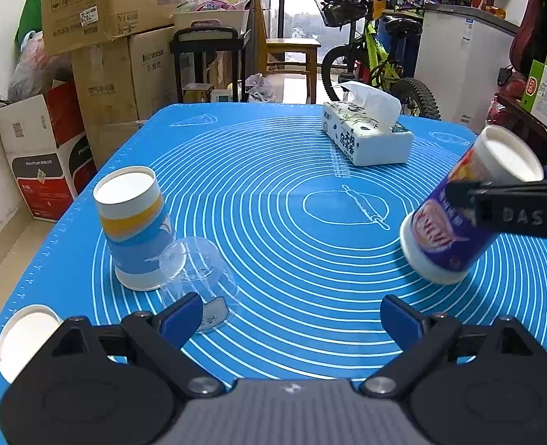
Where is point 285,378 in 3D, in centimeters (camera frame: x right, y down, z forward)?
(0.7, 10.3, 18.1)

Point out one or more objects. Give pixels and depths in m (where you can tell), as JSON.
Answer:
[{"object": "tissue box", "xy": [368, 135], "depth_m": 0.361}, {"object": "clear plastic cup", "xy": [200, 281]}, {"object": "bicycle", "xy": [378, 63]}, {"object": "blue baking mat", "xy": [277, 188], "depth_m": 0.349}, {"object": "inverted striped paper cup", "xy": [136, 228], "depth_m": 0.202}]

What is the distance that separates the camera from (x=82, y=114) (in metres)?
0.765

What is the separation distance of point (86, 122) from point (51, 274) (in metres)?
0.749

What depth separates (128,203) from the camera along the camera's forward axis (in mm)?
191

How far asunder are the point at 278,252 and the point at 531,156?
229 mm

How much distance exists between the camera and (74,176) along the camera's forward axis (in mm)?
855

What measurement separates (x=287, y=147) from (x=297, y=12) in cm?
284.2

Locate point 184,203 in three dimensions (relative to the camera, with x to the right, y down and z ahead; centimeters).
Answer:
(-9.9, -2.1, 32.6)

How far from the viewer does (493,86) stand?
40.66 inches

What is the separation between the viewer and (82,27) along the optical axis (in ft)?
1.672

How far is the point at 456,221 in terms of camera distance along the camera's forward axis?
0.196m

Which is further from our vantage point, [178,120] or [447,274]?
[178,120]

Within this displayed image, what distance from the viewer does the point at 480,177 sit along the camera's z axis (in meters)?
0.166

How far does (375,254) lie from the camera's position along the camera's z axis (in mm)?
269

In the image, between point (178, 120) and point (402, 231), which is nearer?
point (402, 231)

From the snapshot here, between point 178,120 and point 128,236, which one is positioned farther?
point 178,120

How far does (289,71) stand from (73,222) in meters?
2.519
